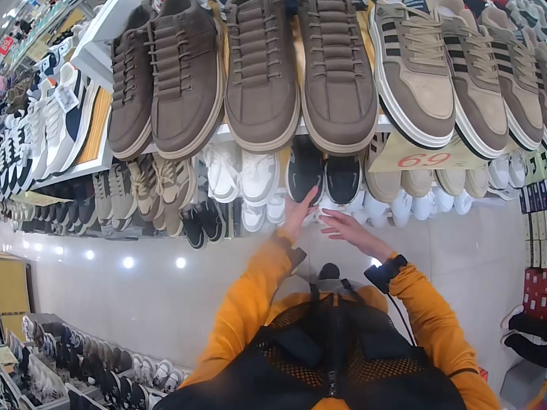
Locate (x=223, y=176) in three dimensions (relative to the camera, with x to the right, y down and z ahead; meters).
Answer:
(-0.136, -0.078, 0.654)

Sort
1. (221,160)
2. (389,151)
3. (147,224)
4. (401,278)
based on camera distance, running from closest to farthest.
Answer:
(389,151) < (401,278) < (221,160) < (147,224)

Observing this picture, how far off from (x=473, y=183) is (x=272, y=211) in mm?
782

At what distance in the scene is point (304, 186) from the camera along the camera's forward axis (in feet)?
1.991

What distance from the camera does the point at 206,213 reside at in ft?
3.475

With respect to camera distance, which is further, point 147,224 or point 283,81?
point 147,224

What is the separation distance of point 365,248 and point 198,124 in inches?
15.66

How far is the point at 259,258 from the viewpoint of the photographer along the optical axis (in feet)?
1.605

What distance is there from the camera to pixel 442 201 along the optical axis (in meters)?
0.879

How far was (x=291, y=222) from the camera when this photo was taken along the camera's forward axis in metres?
0.552

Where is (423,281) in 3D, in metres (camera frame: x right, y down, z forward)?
(0.279, 0.144, 0.373)

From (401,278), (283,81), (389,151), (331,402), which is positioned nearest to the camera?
(331,402)

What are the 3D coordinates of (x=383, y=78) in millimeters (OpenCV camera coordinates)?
(148, -169, 269)

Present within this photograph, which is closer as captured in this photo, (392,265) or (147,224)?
(392,265)

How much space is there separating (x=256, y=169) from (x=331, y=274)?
3.111 feet

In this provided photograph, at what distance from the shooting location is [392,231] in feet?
4.287

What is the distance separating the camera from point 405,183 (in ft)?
1.934

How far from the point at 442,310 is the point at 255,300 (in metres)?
0.349

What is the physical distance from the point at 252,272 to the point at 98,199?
2.250 ft

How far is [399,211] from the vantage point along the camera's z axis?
939mm

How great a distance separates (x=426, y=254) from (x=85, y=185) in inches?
70.30

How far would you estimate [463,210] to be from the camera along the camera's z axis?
85.4 cm

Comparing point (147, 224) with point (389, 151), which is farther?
point (147, 224)
